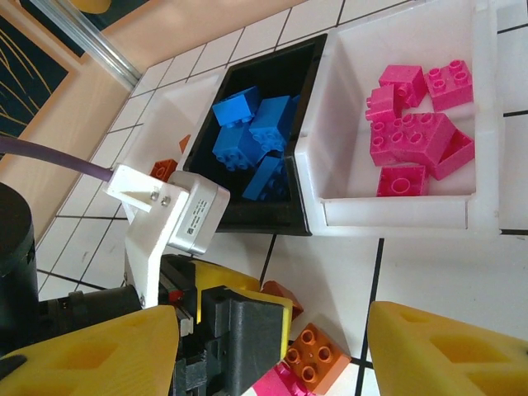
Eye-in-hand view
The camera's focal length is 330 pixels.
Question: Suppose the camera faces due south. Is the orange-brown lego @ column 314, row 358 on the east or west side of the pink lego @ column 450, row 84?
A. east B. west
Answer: A. east

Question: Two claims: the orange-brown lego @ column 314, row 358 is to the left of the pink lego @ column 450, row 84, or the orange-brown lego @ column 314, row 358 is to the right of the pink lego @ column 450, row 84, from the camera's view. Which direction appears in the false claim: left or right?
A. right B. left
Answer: A. right

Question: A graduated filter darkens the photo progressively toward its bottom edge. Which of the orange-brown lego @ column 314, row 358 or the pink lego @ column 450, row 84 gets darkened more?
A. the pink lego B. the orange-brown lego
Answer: B. the orange-brown lego

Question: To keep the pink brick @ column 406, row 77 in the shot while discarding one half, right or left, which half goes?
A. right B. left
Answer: B. left

